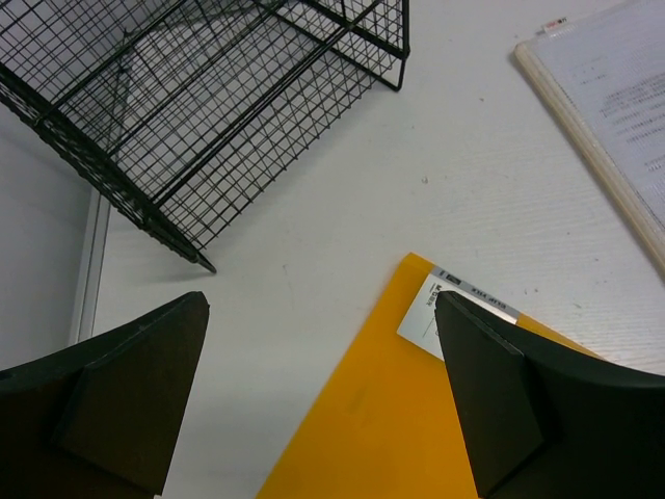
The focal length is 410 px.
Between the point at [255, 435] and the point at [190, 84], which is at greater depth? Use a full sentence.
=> Of the point at [255, 435] and the point at [190, 84], the more remote from the camera is the point at [190, 84].
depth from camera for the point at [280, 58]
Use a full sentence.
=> In camera coordinates, the point at [280, 58] has a depth of 43 centimetres.
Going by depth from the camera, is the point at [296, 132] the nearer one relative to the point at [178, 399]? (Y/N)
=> N
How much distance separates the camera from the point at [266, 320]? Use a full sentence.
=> The depth at the point at [266, 320] is 33 centimetres.
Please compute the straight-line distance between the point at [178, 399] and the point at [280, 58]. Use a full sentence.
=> The direct distance between the point at [178, 399] and the point at [280, 58] works out to 39 centimetres.
